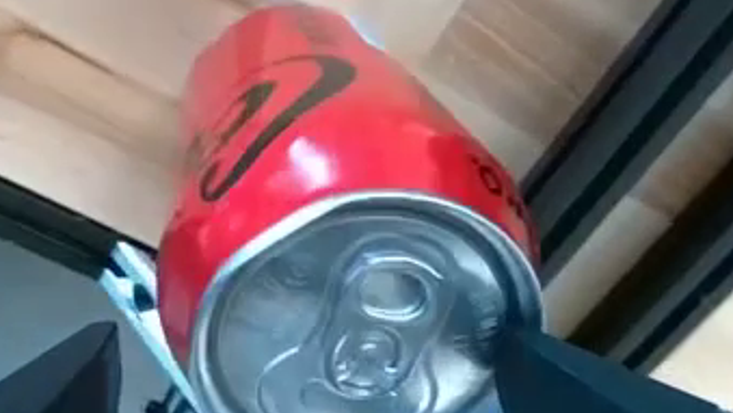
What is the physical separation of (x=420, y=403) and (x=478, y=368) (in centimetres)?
1.1

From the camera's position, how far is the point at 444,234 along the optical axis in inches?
4.13

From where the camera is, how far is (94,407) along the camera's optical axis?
0.08m

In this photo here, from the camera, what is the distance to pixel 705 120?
235 millimetres

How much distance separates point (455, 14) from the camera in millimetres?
219

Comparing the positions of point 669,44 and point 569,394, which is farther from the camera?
point 669,44

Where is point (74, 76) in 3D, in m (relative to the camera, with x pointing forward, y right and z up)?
(0.209, -0.091, 0.041)

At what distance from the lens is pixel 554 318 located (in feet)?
0.86

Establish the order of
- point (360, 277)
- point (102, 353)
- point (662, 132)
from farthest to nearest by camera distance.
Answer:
point (662, 132) > point (360, 277) > point (102, 353)

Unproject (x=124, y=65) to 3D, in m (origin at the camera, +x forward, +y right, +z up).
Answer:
(0.210, -0.075, 0.044)

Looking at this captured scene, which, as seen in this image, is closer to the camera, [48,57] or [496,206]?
[496,206]

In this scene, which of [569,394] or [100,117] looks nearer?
[569,394]

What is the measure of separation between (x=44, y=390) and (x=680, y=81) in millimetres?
206

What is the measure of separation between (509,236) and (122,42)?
149 mm

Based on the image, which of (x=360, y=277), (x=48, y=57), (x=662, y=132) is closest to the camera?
(x=360, y=277)

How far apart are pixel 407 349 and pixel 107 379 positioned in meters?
0.05

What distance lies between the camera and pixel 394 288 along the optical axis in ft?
0.35

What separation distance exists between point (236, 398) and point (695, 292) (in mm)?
196

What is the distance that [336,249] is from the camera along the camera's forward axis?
0.10 metres

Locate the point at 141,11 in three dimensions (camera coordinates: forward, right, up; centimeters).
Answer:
(20.4, -6.7, 5.8)

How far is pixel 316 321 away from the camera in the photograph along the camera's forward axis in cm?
10.8

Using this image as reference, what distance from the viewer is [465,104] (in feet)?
0.77

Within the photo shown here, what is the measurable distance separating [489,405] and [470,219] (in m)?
0.03
